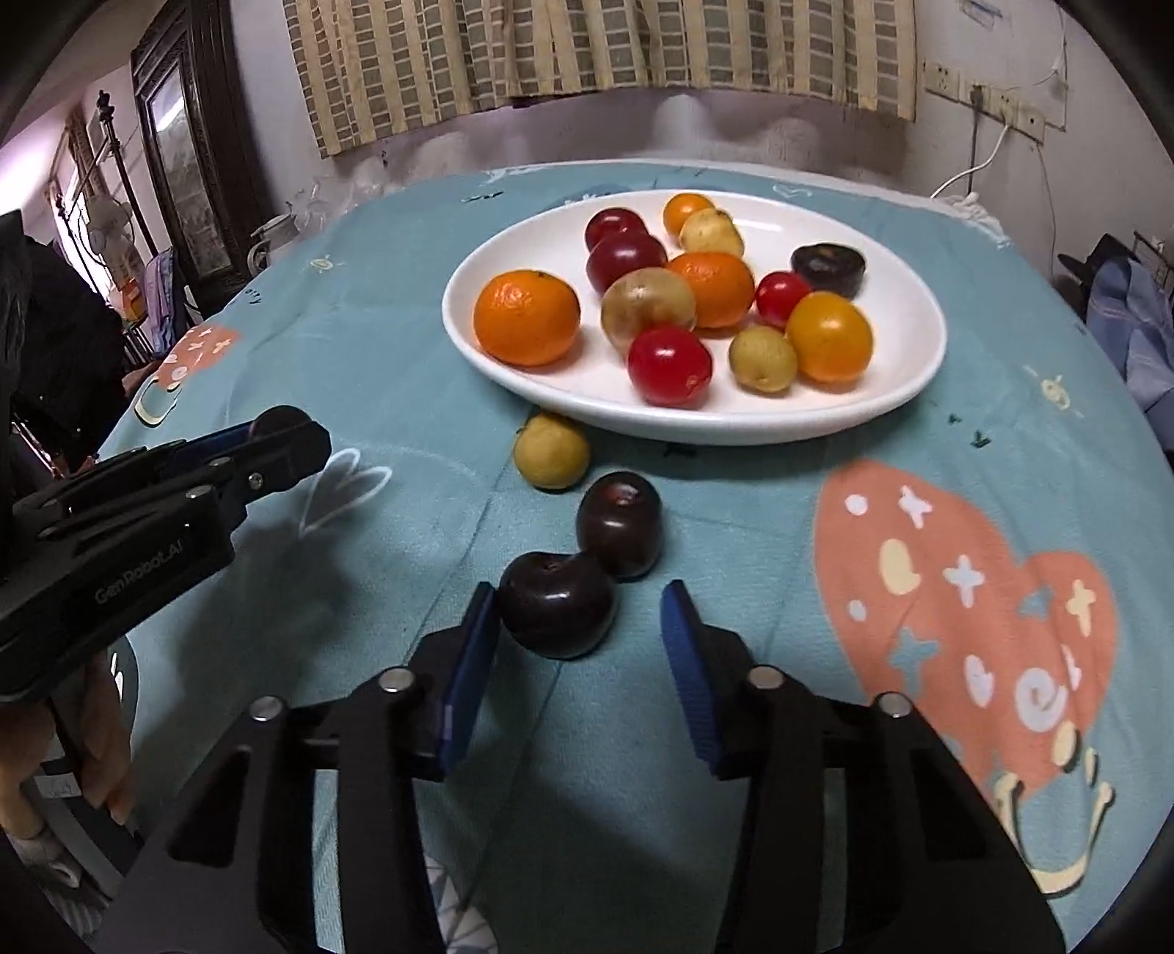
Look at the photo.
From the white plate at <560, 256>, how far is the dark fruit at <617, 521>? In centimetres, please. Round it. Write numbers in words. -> Twenty-one centimetres.
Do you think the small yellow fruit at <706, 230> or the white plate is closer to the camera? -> The small yellow fruit.
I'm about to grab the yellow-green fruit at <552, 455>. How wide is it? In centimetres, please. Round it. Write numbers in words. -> Three centimetres.
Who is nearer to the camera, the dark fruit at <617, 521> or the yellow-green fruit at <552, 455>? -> The dark fruit.
